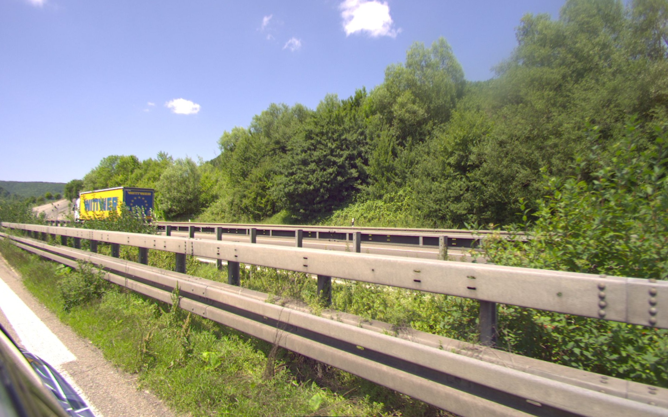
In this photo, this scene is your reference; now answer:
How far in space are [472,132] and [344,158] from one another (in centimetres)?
1046

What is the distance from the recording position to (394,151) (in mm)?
30143

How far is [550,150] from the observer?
20.5 meters

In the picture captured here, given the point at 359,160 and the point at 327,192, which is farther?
the point at 327,192

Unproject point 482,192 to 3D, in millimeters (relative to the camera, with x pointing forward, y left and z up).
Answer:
(21229, -9400, 894)

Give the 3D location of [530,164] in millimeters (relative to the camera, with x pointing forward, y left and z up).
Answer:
(19886, -11551, 2377)

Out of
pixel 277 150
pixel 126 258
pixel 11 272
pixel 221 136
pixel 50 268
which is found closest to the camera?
pixel 126 258

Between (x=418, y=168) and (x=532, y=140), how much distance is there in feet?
28.1

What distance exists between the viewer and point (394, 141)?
1166 inches

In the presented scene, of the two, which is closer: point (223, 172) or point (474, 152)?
point (474, 152)

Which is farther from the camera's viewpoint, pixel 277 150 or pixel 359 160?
pixel 277 150

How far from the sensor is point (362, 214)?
2929cm

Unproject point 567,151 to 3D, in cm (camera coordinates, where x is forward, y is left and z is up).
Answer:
(1955, -1344, 304)

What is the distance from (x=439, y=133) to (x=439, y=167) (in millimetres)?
5304

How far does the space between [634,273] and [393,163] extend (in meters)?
27.0

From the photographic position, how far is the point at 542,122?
20.2 m

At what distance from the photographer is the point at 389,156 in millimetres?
28276

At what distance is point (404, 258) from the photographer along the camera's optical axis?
39.2 feet

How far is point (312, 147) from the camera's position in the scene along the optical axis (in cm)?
3258

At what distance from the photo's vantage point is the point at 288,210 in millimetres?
34221

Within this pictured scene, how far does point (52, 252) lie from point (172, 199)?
4254cm

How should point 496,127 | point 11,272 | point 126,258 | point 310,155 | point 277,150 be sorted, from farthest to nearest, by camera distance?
point 277,150 → point 310,155 → point 496,127 → point 11,272 → point 126,258

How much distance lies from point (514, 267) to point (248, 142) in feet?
133
